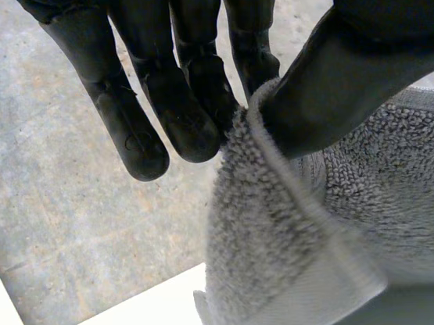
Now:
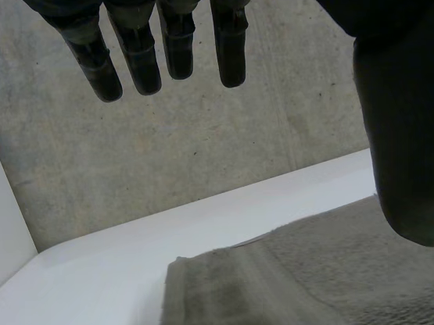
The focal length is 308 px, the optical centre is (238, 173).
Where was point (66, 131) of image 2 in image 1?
[59, 200]
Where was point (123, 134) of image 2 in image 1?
[123, 195]
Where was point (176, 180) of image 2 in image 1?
[188, 236]
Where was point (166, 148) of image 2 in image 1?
[174, 203]
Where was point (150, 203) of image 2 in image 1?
[163, 268]
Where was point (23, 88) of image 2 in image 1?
[5, 159]
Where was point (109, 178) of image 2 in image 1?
[112, 246]
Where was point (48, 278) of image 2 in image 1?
out of view
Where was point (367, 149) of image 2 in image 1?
hidden
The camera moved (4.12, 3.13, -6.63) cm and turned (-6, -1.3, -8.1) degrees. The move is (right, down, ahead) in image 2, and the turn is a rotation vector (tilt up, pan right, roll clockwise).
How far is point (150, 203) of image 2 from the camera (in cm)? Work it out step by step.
Match in image 1: (163, 268)
Lens distortion: small
Without the rotation = (163, 268) rotated by (6, 1.3, 8.1) degrees = (162, 223)
Disparity in y = 223 - 203 = 20 px
Pixels from centre = 223 - 173 = 50 px
Depth = (focal length * move down - pixels from centre * move ahead) / disparity = (308 * 3.13 - 50 * (-6.63)) / 20 = (964.04 - (-331.5)) / 20 = 1295.54 / 20 = 64.8 cm
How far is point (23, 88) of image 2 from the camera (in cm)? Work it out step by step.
Match in image 1: (5, 159)
Lens distortion: small
Without the rotation = (5, 159) rotated by (6, 1.3, 8.1) degrees = (19, 95)
Disparity in y = 95 - 88 = 7 px, too small to triangulate
Depth ≈ 57.9 cm
